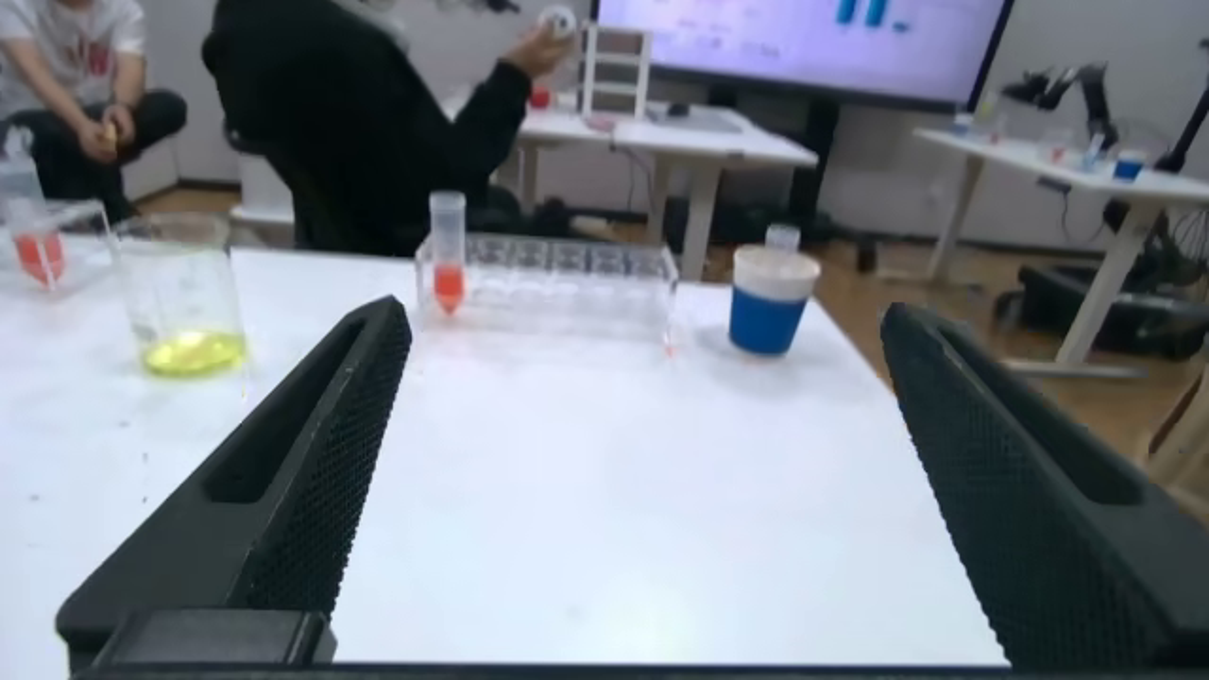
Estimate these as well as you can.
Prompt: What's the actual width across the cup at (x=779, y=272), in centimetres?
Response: Around 6.3 centimetres across.

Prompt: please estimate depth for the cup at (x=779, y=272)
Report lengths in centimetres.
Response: Depth: 57.5 centimetres.

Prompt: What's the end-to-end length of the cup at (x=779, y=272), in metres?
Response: It comes to about 0.100 metres.

